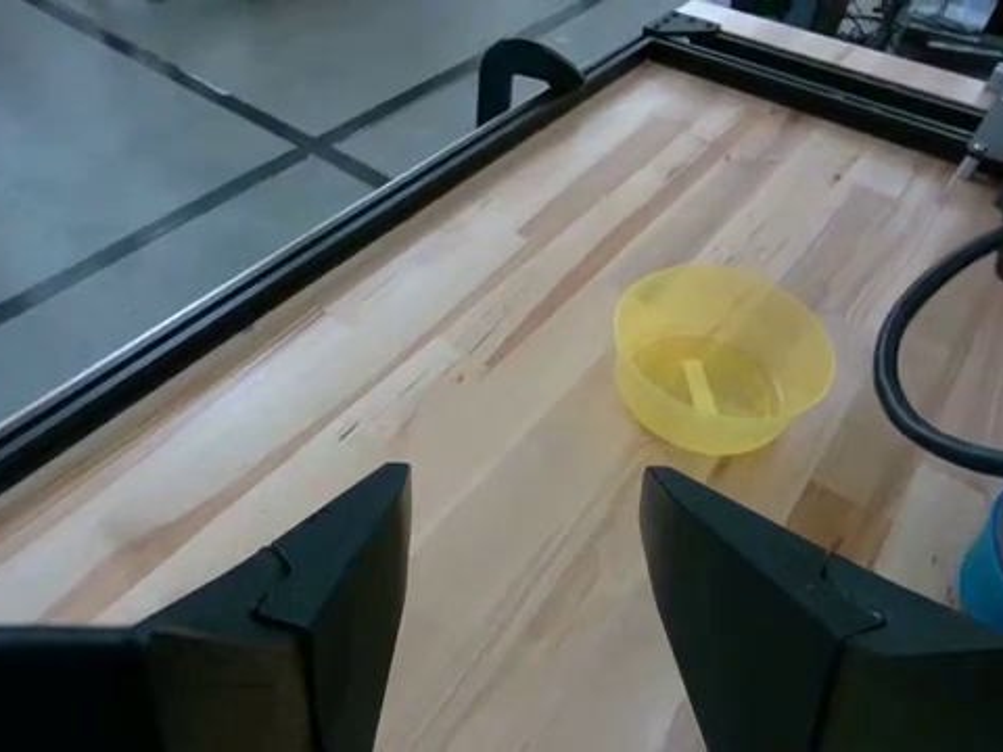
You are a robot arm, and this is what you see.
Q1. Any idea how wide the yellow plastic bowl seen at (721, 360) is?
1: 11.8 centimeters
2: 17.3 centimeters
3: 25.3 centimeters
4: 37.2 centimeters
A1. 1: 11.8 centimeters

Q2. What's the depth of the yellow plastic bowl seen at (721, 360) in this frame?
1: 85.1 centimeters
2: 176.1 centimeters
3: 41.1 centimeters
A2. 3: 41.1 centimeters

